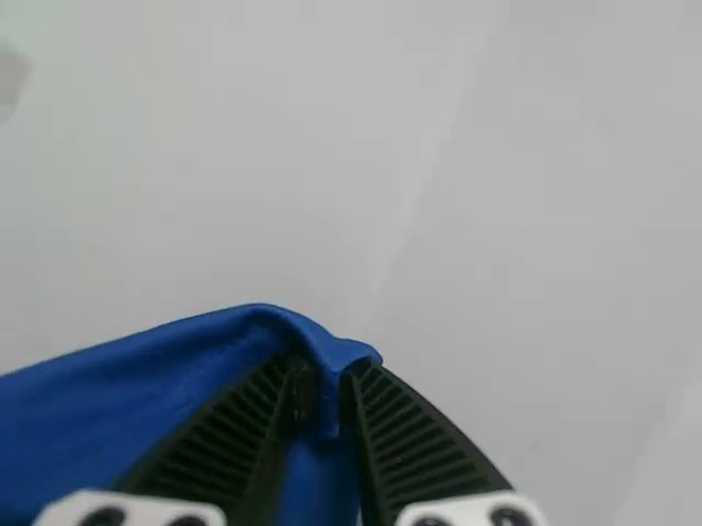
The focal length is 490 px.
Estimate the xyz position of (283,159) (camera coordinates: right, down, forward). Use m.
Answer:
(-0.095, -0.127, 0.600)

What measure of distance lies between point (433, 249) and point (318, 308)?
0.18 m

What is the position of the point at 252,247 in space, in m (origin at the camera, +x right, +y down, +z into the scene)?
(-0.136, -0.020, 0.614)

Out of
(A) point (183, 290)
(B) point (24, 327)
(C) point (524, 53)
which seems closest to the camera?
(B) point (24, 327)

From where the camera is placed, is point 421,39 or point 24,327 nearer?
point 24,327

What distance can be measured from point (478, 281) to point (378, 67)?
306 mm

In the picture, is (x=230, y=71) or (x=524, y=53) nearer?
(x=230, y=71)

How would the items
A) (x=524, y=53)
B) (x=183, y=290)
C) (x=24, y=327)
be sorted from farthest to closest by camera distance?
(x=524, y=53)
(x=183, y=290)
(x=24, y=327)

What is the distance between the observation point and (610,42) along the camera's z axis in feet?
2.10

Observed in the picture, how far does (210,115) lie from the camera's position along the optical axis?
0.54 m

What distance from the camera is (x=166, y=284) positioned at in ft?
1.88

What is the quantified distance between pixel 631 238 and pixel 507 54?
0.971 feet

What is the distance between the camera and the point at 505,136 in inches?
26.40

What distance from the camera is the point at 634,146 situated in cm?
61.8

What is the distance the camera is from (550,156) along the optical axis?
65.0 cm

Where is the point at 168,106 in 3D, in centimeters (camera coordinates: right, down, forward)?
(-20.0, -16.2, 51.4)

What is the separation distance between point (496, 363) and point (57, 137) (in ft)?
1.82

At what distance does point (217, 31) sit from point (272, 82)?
0.08 metres

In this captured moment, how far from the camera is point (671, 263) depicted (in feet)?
1.94

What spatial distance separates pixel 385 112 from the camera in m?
0.65

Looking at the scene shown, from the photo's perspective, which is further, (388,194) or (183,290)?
(388,194)

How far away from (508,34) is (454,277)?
342 mm

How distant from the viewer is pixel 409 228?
2.332 feet
